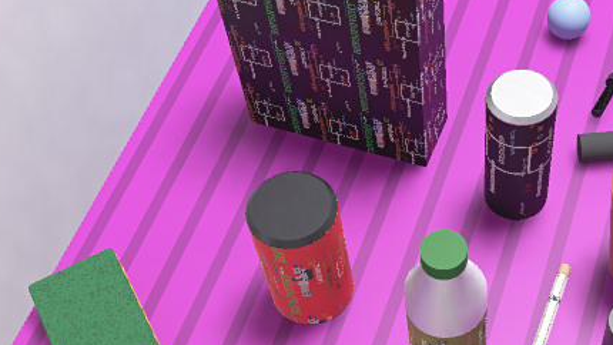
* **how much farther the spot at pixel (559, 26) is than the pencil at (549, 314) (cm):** 15.2
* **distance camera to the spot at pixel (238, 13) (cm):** 81.7
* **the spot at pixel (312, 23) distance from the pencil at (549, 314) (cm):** 28.8
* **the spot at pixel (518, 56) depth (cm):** 94.1
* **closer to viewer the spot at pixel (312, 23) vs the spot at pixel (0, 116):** spot at pixel (312, 23)
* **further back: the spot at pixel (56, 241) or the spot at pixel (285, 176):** spot at pixel (56, 241)
